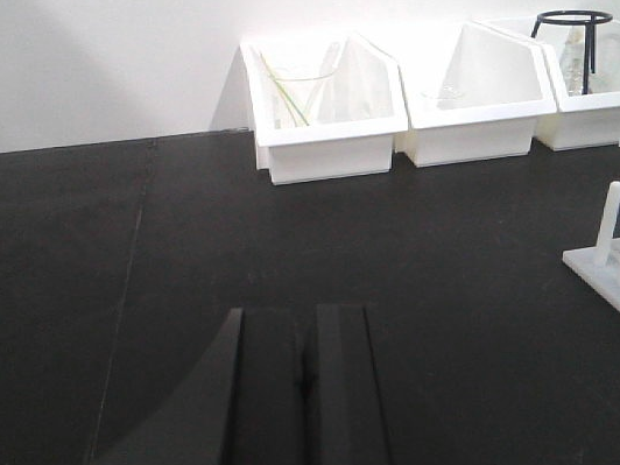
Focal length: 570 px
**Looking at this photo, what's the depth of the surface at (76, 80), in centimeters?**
About 72.3 cm from the camera.

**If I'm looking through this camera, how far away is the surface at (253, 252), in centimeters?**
About 48.9 cm from the camera.

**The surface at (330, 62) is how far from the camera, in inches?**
The camera is 29.6 in from the surface at (330, 62).

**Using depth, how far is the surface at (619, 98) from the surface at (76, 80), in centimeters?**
It comes to 63.9 cm.

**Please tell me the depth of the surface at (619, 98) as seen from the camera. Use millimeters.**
Estimated at 603 mm.

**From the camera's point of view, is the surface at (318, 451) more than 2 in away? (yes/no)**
yes

